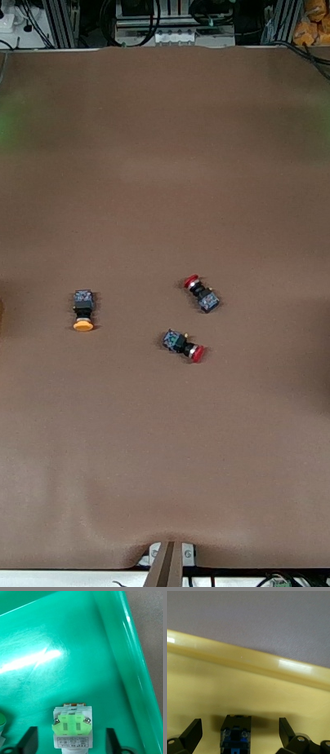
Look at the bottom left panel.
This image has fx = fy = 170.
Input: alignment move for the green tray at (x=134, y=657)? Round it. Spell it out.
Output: Right: six centimetres, up: eight centimetres
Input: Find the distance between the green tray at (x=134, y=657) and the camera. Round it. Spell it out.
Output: Fifteen centimetres
